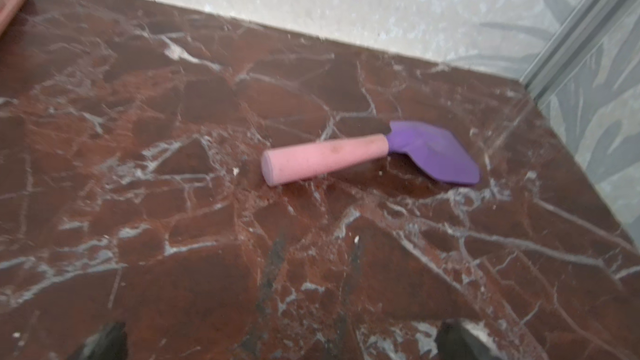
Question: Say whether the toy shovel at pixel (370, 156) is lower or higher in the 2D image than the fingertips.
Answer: higher

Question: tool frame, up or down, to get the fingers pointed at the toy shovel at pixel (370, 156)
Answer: down

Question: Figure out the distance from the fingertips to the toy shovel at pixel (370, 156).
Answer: about 7.1 in

